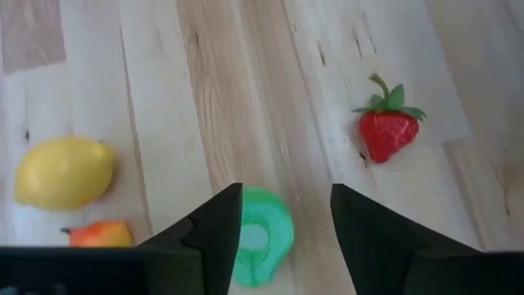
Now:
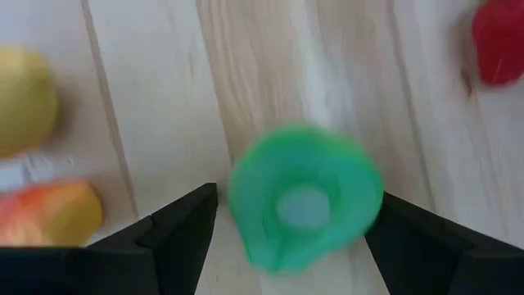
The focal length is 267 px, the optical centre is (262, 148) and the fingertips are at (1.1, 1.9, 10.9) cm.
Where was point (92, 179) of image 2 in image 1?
[126, 220]
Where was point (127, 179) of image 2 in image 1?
[148, 220]
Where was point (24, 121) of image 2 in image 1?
[95, 185]
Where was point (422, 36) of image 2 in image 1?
[334, 132]
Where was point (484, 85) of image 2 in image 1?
[374, 162]
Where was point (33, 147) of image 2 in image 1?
[92, 200]
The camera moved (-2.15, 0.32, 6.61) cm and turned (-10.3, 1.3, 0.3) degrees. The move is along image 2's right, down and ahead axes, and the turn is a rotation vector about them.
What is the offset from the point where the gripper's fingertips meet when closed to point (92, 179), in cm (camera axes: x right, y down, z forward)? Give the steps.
Match in image 1: (126, 220)
Lens distortion: small
Corrected for the turn = (126, 220) rotated by (10.3, -1.3, -0.3) degrees = (123, 172)
Disparity in x = 123 - 92 = 31 px
Pixels from centre = 123 - 262 = -139 px
Depth = (focal length * move right - pixels from centre * move ahead) / disparity = (267 * (-2.15) - (-139) * 6.61) / 31 = (-574.05 - (-918.79)) / 31 = 344.74 / 31 = 11.1 cm
Right of the camera = (x - centre x) * depth / focal length = (92 - 262) * 11.1 / 267 = -7.1 cm
Down from the camera = (y - centre y) * depth / focal length = (179 - 148) * 11.1 / 267 = 1.3 cm
From the fingertips = (right, down, depth) - fingertips = (-7.1, 1.3, 11.1) - (1.1, 1.9, 10.9) = (-8.2, -0.6, 0.2) cm
Between the fingers? no
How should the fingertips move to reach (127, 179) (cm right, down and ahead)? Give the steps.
Match in image 1: (148, 220)
Lens distortion: small
Corrected for the turn = (148, 220) rotated by (10.3, -1.3, -0.3) degrees = (145, 171)
Disparity in x = 145 - 127 = 18 px
Pixels from centre = 145 - 262 = -117 px
Depth = (focal length * move right - pixels from centre * move ahead) / disparity = (267 * (-2.15) - (-117) * 6.61) / 18 = (-574.05 - (-773.37)) / 18 = 199.32 / 18 = 11.1 cm
Right of the camera = (x - centre x) * depth / focal length = (127 - 262) * 11.1 / 267 = -5.6 cm
Down from the camera = (y - centre y) * depth / focal length = (179 - 148) * 11.1 / 267 = 1.3 cm
From the fingertips = (right, down, depth) - fingertips = (-5.6, 1.3, 11.1) - (1.1, 1.9, 10.9) = (-6.7, -0.6, 0.2) cm
Between the fingers? no
